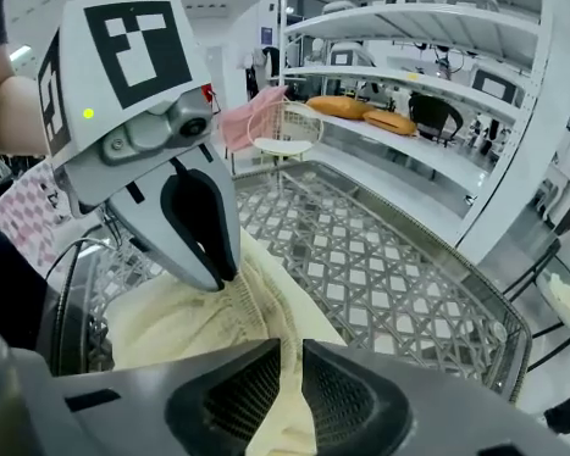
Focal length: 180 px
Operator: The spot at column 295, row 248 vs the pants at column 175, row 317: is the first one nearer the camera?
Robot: no
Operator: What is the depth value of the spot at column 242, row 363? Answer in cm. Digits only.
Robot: 6.7
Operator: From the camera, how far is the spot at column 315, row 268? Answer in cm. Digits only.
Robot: 25.2
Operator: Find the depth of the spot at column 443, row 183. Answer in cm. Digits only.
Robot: 136.0
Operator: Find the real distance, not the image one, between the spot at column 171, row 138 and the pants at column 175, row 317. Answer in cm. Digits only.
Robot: 16.1
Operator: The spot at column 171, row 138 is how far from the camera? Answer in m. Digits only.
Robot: 0.104
